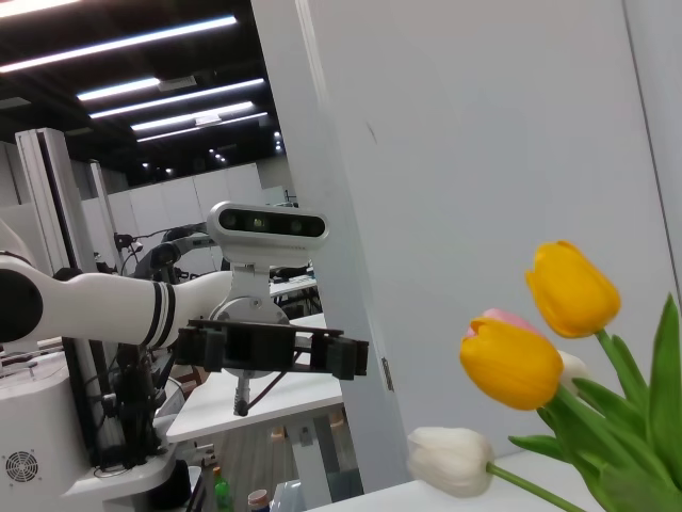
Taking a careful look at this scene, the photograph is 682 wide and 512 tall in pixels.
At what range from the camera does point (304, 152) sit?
1.308m

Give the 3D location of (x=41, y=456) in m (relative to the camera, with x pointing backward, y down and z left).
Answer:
(-1.451, 0.449, 0.614)

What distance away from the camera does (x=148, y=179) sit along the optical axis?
5.971 meters

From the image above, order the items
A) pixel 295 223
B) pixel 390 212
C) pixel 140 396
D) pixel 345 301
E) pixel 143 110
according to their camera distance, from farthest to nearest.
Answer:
pixel 143 110 > pixel 140 396 > pixel 345 301 > pixel 390 212 > pixel 295 223

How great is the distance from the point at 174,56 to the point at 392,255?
5044mm

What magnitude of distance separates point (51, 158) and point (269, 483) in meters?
1.559

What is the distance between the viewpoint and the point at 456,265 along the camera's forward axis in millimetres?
821

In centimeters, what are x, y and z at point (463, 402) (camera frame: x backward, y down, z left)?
(-83.7, 19.3, -17.5)

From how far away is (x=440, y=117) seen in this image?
804 mm

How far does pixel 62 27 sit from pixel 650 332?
14.718ft

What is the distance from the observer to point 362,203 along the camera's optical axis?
0.801m

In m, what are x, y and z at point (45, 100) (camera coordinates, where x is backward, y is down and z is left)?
(-5.208, -1.161, 2.173)

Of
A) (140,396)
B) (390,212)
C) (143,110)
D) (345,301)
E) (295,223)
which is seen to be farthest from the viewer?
(143,110)

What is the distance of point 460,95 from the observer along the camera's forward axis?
2.643 ft

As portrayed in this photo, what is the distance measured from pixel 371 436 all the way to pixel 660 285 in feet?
2.201

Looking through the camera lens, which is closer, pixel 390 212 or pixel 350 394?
pixel 390 212

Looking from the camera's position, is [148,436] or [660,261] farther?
[148,436]

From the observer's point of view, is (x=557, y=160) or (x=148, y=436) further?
(x=148, y=436)

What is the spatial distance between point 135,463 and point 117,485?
0.079 m

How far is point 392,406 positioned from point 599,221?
353 mm

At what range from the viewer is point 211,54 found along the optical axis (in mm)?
5630

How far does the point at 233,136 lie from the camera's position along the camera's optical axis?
19.782 feet

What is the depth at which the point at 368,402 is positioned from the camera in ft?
4.302
